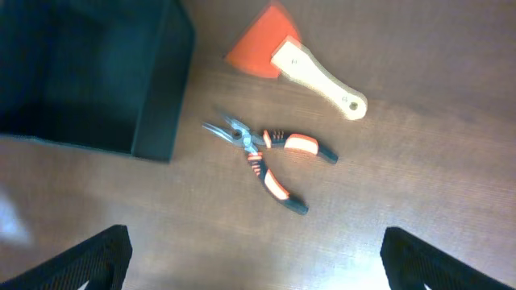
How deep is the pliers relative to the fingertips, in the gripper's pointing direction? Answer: about 21.2 cm
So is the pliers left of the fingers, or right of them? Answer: right
